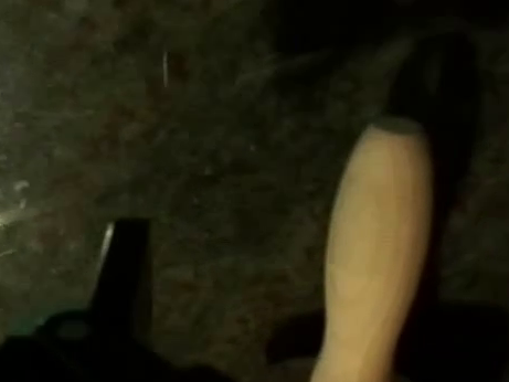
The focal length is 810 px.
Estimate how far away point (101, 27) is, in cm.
20.4
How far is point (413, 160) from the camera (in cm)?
17.5
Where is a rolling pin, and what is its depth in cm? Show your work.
Pixel: (380, 223)
Opposite edges: (325, 270), (417, 282)
Size in the image = √((417 - 325)² + (282 - 270)²) = 93 px
Actual size ≈ 2.1 cm
Depth = focal length · actual size / size in the image = 810 · 2.1 / 93 = 18.3 cm
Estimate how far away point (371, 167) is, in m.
0.175
